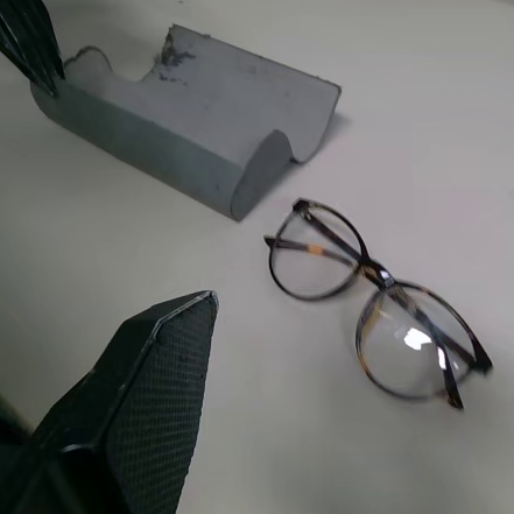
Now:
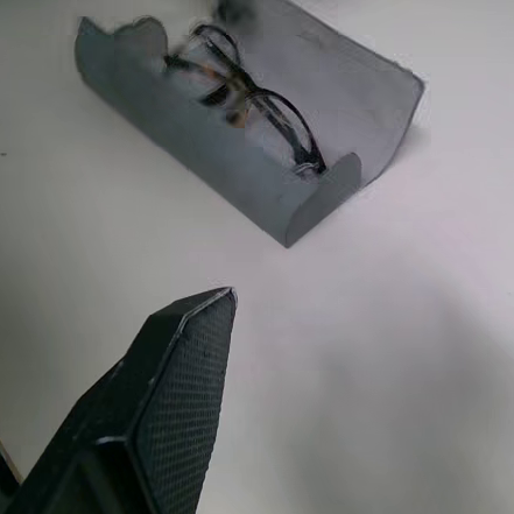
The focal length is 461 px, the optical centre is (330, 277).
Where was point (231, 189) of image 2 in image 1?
[180, 178]
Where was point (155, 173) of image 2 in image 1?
[110, 176]
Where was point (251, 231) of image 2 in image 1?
[203, 214]
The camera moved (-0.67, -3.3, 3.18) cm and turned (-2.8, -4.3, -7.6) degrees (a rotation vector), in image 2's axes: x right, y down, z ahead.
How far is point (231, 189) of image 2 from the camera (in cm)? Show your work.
Same point in image 1: (180, 178)
Lens distortion: small
Without the rotation = (180, 178) rotated by (2.8, 4.3, 7.6) degrees = (231, 140)
Parallax in y = 140 - 189 = -49 px
Pixels from centre = 140 - 277 = -137 px
Depth = (focal length * move down - pixels from centre * move ahead) / parallax = (461 * (-3.3) - (-137) * 3.18) / (-49) = (-1521.3 - (-435.66)) / (-49) = -1085.64 / (-49) = 22.2 cm
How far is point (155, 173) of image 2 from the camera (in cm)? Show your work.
Same point in image 1: (110, 176)
Lens distortion: small
Without the rotation = (110, 176) rotated by (2.8, 4.3, 7.6) degrees = (165, 130)
Parallax in y = 130 - 173 = -43 px
Pixels from centre = 130 - 277 = -147 px
Depth = (focal length * move down - pixels from centre * move ahead) / parallax = (461 * (-3.3) - (-147) * 3.18) / (-43) = (-1521.3 - (-467.46)) / (-43) = -1053.84 / (-43) = 24.5 cm
